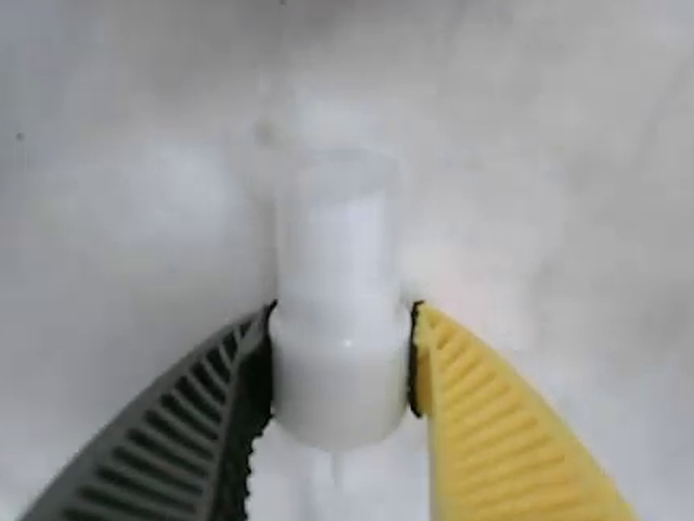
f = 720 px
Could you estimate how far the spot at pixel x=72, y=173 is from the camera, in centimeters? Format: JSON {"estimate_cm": 11.3}
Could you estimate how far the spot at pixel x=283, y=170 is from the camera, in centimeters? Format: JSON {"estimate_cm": 11.2}
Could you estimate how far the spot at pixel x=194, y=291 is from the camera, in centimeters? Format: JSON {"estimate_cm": 12.2}
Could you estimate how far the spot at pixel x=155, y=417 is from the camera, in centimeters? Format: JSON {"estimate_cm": 10.1}
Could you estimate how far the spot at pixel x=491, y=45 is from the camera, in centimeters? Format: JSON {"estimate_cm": 10.3}
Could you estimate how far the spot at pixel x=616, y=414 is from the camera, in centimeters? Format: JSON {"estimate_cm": 13.3}
